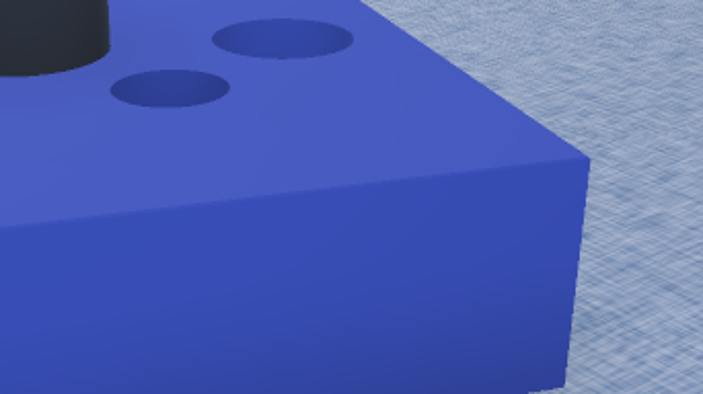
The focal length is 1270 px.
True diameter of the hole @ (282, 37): 4 cm
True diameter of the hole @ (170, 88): 3 cm
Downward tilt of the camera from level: 23°
